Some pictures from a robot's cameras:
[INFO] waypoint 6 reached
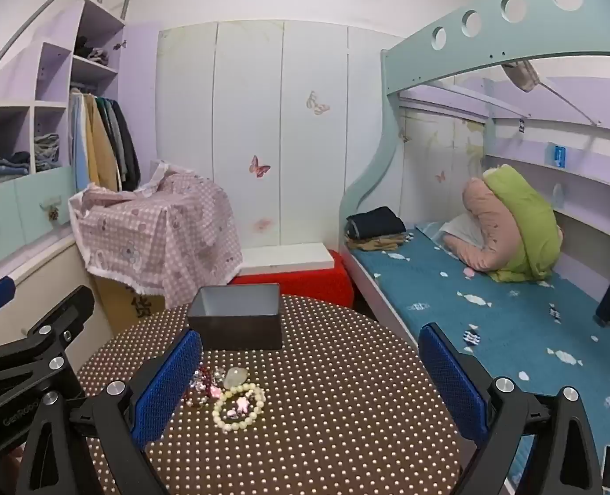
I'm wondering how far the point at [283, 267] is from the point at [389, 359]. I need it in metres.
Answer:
1.1m
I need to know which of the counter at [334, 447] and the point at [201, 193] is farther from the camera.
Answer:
the point at [201, 193]
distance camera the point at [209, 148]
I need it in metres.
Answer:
1.5m
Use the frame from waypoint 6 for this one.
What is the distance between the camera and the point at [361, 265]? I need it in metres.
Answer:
1.4m
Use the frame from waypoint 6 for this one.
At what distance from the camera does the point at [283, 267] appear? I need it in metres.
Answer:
1.5m
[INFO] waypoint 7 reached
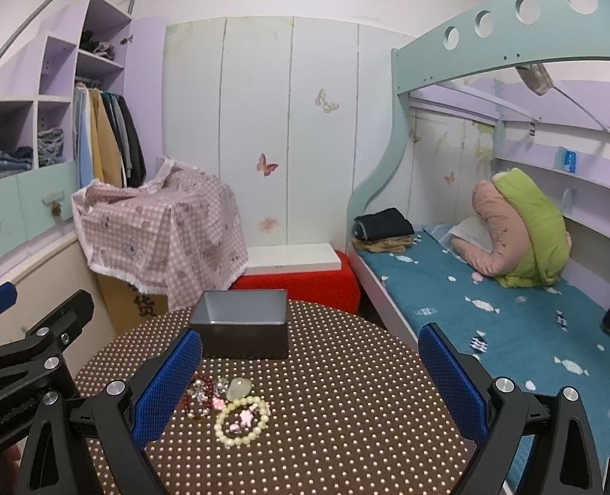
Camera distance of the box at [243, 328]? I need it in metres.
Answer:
0.4m
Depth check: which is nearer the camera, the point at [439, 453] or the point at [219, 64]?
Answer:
the point at [439, 453]
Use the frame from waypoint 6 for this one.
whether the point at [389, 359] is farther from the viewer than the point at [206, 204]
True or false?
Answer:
false
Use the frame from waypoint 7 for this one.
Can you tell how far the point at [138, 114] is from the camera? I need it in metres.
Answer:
1.2m
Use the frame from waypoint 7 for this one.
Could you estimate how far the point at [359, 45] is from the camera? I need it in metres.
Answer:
1.3m
